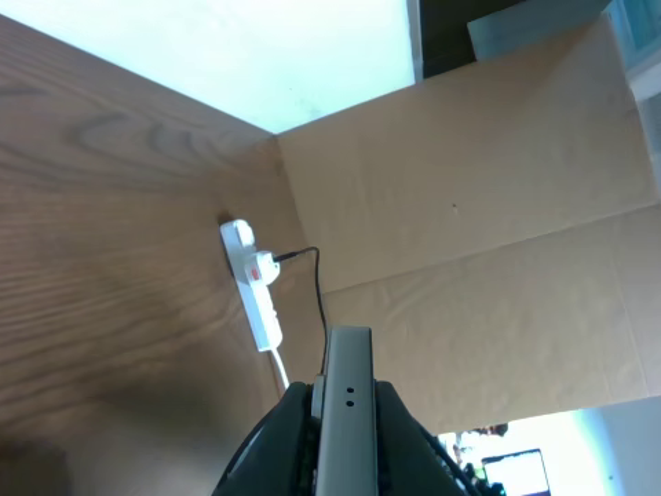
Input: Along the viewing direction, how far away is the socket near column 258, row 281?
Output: 66.6 cm
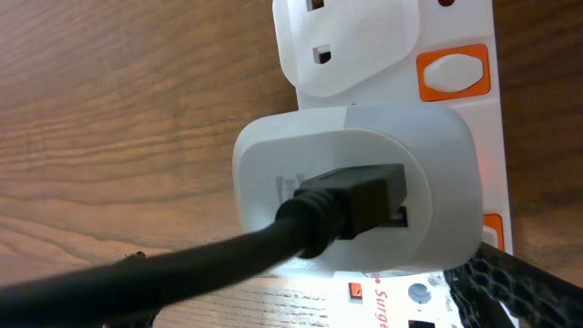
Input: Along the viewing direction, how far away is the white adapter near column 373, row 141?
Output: 6.9 cm
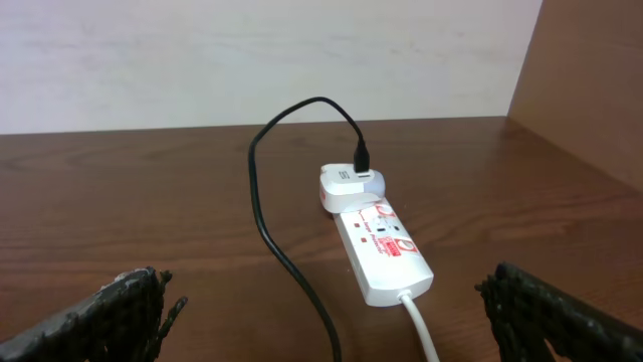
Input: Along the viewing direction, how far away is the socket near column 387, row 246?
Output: 31.2 cm
